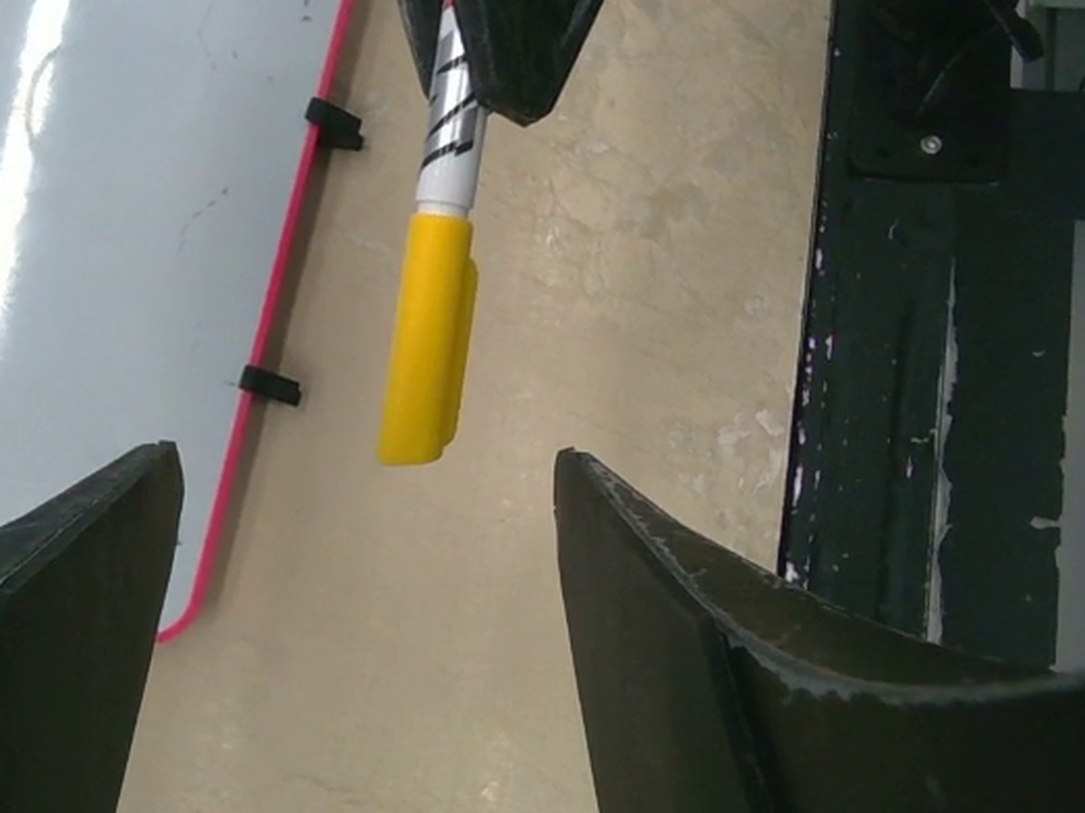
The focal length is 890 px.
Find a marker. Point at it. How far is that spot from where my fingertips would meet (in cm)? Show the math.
Where the fingertips would meet: at (361, 470), depth ≈ 14.8 cm
Marker: at (436, 303), depth ≈ 14.5 cm
Ahead = object depth - fingertip depth = 14.5 - 14.8 = -0.3 cm
Right of the fingertips ≈ 1.2 cm
Down from the fingertips ≈ -2.7 cm
Distance = sqrt(ahead^2 + right^2 + down^2) = sqrt((-0.3)^2 + 1.2^2 + (-2.7)^2) = 3.0 cm
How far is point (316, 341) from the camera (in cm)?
49.4
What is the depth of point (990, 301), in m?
0.420
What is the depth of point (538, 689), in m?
0.430
